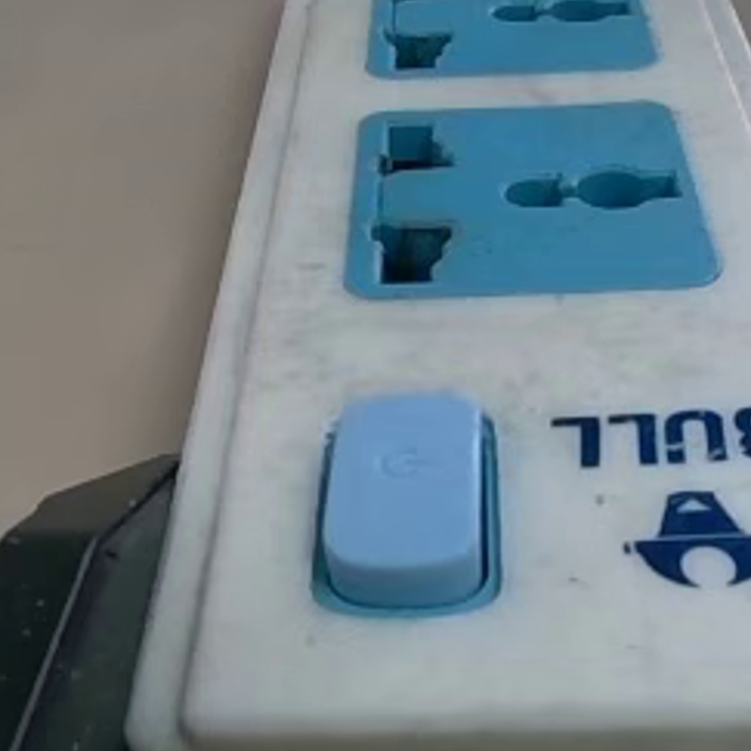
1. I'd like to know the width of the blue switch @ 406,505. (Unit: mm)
Approximately 11 millimeters.
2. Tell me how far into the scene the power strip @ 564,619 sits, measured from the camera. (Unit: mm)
Approximately 80 millimeters.
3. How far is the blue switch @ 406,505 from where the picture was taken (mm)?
Approximately 84 millimeters.
